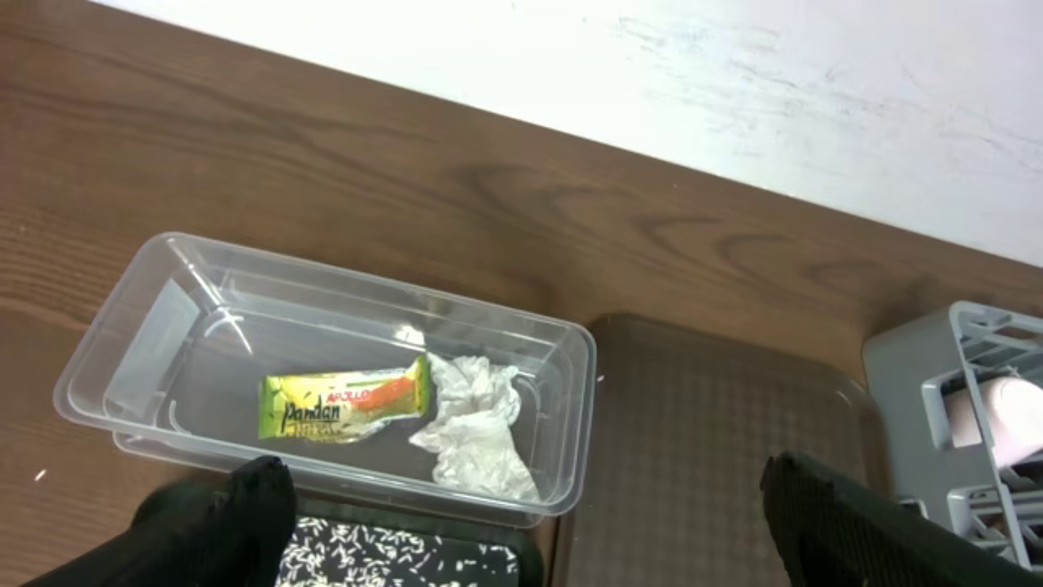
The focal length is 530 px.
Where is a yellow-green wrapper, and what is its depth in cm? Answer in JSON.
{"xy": [323, 406], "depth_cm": 41.2}
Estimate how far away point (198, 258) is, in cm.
38.1
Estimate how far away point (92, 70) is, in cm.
54.0
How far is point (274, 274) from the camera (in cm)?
38.9
